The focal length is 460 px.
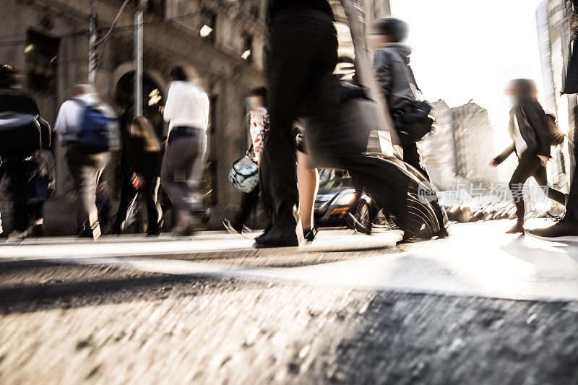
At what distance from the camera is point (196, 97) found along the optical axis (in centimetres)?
460

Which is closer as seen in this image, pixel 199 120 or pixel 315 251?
pixel 315 251

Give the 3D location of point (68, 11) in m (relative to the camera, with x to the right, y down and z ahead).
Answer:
(-5.73, -4.69, 11.93)

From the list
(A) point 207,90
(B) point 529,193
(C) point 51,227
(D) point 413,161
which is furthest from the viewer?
(A) point 207,90

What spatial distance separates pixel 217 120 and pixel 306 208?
15291 mm

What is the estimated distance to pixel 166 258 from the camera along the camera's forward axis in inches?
72.1

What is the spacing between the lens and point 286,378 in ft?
1.65

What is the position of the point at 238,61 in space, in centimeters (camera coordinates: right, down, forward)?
(-211, -541, 1902)

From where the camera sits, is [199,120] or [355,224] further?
[355,224]

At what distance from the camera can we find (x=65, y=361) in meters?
0.56

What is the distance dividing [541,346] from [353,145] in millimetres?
1879

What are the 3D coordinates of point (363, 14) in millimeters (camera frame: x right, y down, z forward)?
(457, -1097, 2836)

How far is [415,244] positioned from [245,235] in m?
3.21

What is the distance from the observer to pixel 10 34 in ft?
34.9

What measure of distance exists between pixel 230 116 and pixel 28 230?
1413 cm

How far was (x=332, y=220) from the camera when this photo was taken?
8.68 m

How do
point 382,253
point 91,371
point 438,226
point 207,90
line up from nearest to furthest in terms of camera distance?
1. point 91,371
2. point 382,253
3. point 438,226
4. point 207,90

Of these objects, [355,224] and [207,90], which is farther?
[207,90]

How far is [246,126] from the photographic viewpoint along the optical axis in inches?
764

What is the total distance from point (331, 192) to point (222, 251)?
731cm

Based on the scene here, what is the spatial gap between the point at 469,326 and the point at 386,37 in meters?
3.52

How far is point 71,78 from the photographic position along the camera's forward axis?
11.8m

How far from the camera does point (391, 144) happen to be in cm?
258
